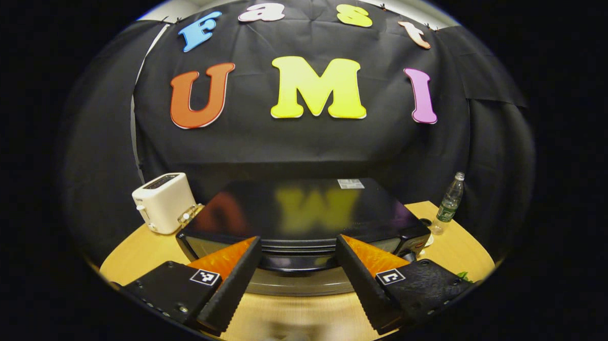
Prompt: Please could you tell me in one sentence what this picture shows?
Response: It shows a fisheye view of a gripper in front of a wooden table with a shiny black appliance, a white toaster and a bottle, with colourful letters spelling "Fast UMI" on the dark backdrop.

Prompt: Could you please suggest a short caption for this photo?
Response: Gripper facing a tabletop scene

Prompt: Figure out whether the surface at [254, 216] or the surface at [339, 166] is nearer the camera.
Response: The surface at [254, 216]

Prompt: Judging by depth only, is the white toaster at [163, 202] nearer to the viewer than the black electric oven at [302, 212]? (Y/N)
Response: N

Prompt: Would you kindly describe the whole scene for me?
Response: A gripper with two dark and orange fingers reaches toward a light wooden table holding a large glossy black appliance. A white toaster stands to the left and a clear bottle with a green label stands to the right. Behind them, colourful letters are fixed to a black cloth backdrop.

